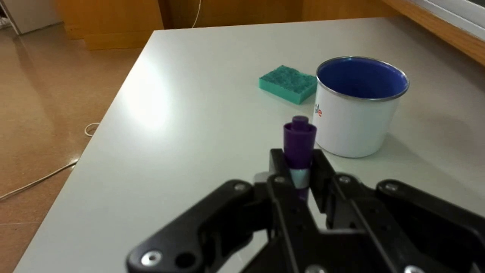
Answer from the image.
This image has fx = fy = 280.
Input: Pick the farther one: the green sponge or the marker. Tell me briefly.
Output: The green sponge is deeper.
Input: depth from camera for the cup
Tell me briefly.
Output: Approximately 309 millimetres.
